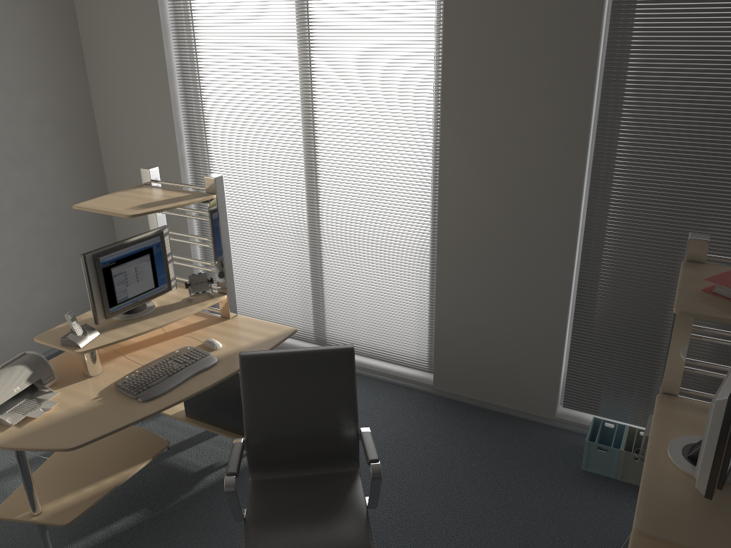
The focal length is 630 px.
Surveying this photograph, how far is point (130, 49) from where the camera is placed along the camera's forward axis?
14.5 ft

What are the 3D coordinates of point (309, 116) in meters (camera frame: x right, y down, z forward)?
(-0.36, -1.00, 4.01)

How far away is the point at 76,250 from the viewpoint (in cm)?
487

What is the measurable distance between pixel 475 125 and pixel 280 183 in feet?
4.79

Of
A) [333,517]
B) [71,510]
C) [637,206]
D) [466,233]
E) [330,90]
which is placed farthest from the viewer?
[330,90]

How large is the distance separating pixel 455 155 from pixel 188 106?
79.2 inches

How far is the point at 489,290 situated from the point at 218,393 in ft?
5.53

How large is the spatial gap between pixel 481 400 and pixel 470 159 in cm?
156

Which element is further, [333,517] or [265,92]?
[265,92]

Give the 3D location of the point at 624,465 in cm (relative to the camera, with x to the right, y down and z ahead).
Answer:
(138, 102, 337)

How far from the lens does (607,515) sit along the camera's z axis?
10.4ft

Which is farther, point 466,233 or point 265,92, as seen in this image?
point 265,92

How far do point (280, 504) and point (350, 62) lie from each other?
249 centimetres

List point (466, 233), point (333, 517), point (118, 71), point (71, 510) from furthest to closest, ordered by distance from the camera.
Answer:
1. point (118, 71)
2. point (466, 233)
3. point (71, 510)
4. point (333, 517)

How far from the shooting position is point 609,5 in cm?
308

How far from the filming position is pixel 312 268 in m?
4.42

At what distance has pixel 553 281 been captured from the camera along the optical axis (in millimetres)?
3565

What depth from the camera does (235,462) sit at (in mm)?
2433

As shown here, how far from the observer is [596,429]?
11.9ft

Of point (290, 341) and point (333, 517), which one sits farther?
point (290, 341)

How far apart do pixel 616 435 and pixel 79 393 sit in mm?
2858

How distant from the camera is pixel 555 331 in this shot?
3.67 meters

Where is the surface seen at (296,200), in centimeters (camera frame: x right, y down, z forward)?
(-47, -49, 428)
